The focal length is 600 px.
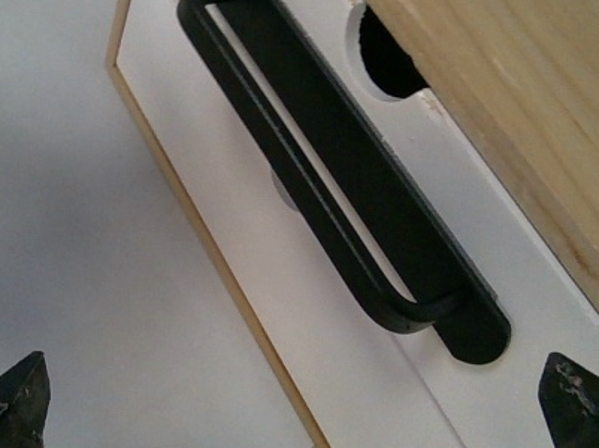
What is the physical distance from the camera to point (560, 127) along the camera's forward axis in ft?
0.69

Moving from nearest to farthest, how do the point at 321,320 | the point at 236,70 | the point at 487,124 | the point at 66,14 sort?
the point at 487,124, the point at 236,70, the point at 321,320, the point at 66,14

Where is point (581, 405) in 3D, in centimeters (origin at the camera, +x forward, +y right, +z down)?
(9.2, 4.2, 2.7)

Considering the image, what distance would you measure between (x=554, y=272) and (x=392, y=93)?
0.281ft

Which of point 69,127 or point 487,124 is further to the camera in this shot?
point 69,127

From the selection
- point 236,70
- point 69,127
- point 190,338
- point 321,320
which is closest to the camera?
point 236,70

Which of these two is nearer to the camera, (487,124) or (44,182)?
(487,124)

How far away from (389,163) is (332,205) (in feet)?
0.09

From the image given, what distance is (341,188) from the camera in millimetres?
225

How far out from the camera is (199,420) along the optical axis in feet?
1.04

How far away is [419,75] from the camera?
0.715 ft

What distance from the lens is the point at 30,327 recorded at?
302 mm

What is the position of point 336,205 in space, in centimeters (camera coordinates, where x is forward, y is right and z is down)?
(21.1, 1.3, -0.6)

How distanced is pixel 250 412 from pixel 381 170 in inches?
6.94

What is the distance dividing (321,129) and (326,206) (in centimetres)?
3.6

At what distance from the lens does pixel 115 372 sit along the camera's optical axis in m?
0.31

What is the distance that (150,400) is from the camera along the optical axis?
31.0 cm

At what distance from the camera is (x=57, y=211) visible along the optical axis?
340 millimetres

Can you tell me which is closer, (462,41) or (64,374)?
(462,41)

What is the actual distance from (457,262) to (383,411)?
0.10m

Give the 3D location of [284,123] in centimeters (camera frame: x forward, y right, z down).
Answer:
(22.1, -0.6, -3.7)

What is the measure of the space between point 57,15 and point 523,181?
0.35 m

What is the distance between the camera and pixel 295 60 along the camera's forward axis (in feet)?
0.78
